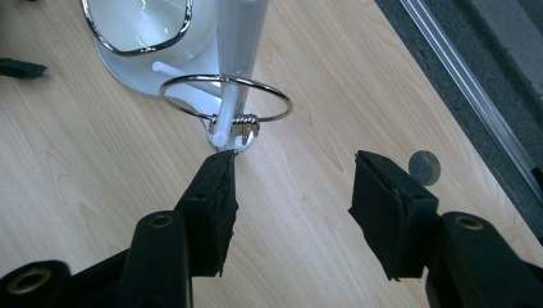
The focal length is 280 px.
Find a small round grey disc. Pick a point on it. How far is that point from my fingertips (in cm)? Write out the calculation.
Where the fingertips would meet: at (293, 170), depth ≈ 11.2 cm
Small round grey disc: at (425, 167), depth ≈ 38.5 cm
Ahead = object depth - fingertip depth = 38.5 - 11.2 = 27.3 cm
Right of the fingertips ≈ 20.6 cm
Down from the fingertips ≈ 1.3 cm
Total distance = √(ahead² + right² + down²) = √(27.3² + 20.6² + 1.3²) = 34.2 cm
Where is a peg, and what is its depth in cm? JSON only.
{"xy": [220, 125], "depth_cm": 12.6}
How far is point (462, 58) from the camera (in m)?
1.088
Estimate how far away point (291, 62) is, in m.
0.367
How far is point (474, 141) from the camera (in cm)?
105.6
